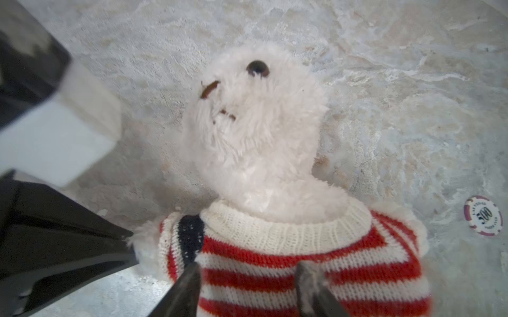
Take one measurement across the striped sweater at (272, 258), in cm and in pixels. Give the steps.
Real size ≈ 15.5 cm
Edges: (159, 258), (418, 258)
Size in the image = 418 − 159 = 259 px
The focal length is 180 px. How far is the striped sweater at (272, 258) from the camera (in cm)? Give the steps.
Depth = focal length × real size / size in the image = 180 × 15.5 / 259 = 10.8 cm
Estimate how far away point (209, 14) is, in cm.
24.8
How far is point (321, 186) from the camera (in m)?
0.118
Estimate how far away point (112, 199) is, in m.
0.185
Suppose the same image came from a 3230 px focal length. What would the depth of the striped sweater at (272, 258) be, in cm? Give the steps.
Depth = focal length × real size / size in the image = 3230 × 15.5 / 259 = 193.3 cm
